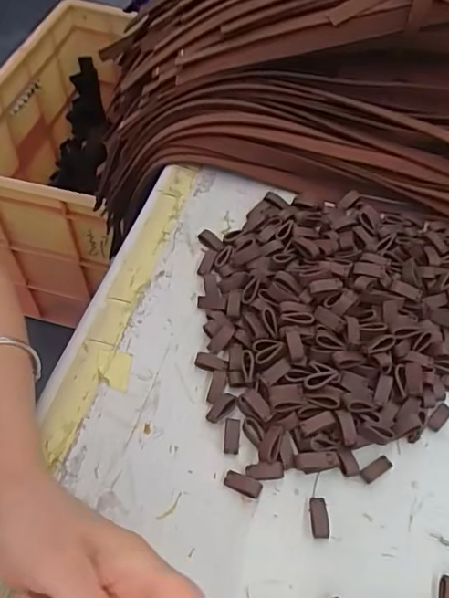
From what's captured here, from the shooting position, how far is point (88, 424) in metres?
0.330

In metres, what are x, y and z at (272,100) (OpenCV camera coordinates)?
(0.043, -0.177, 0.482)

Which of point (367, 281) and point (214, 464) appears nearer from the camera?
point (214, 464)

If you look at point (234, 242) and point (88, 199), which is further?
point (88, 199)

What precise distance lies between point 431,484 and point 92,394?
23.1 centimetres

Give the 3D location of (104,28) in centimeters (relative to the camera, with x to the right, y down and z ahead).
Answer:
(-28.8, -64.2, 128.1)

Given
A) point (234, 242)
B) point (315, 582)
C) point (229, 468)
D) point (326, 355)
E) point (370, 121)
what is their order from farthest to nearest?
1. point (370, 121)
2. point (234, 242)
3. point (326, 355)
4. point (229, 468)
5. point (315, 582)

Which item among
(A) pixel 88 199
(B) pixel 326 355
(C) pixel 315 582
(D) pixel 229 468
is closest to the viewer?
(C) pixel 315 582

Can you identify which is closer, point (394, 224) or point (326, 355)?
point (326, 355)

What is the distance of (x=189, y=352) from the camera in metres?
0.370

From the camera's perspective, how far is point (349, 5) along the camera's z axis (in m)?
0.471

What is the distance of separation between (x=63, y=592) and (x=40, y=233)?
2.983 ft

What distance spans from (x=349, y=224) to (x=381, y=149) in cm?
8.2

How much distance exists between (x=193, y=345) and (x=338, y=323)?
10.4cm

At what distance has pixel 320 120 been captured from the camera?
47.8 cm

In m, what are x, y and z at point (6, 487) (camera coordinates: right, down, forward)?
(-0.101, 0.087, 0.229)

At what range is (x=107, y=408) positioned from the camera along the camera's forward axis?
33.7cm

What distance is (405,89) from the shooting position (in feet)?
1.601

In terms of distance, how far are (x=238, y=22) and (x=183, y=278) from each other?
0.851 feet

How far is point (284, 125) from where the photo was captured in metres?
0.473

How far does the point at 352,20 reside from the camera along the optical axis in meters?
0.469

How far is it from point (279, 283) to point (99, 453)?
0.571 feet

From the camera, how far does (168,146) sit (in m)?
0.479
